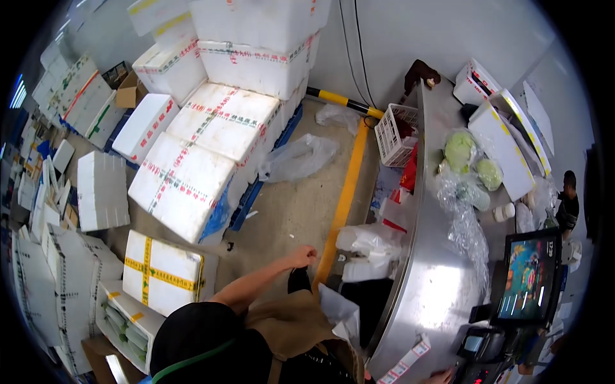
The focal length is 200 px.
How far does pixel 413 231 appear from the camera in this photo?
54.5 cm

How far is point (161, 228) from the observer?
1.188 m

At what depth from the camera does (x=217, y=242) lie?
3.715ft

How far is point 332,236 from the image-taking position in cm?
131.2

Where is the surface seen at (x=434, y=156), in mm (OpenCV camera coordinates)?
(523, -146, 623)

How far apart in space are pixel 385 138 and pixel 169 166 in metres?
1.363

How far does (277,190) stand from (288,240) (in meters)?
0.374

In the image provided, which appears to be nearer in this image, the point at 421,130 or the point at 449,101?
the point at 421,130

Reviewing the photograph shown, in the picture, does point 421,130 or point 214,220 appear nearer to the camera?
point 421,130

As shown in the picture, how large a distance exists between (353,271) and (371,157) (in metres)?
1.024

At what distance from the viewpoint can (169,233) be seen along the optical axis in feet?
3.869

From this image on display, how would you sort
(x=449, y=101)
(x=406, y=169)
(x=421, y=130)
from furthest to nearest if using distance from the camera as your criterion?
(x=406, y=169) > (x=449, y=101) > (x=421, y=130)

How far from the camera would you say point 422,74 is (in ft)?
2.554

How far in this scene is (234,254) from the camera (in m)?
1.266

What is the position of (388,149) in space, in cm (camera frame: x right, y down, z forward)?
(59.8, -30.3, 120.6)

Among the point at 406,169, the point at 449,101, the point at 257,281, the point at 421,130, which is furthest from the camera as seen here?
the point at 406,169

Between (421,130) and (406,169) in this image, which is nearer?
(421,130)

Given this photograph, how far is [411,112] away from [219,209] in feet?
4.693

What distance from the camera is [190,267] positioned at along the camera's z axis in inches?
35.69

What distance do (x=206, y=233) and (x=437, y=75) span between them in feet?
5.151

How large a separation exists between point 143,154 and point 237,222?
2.490 feet

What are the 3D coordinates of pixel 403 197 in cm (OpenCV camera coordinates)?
(70.5, 2.4, 120.8)

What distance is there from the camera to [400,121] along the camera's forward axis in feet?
4.070
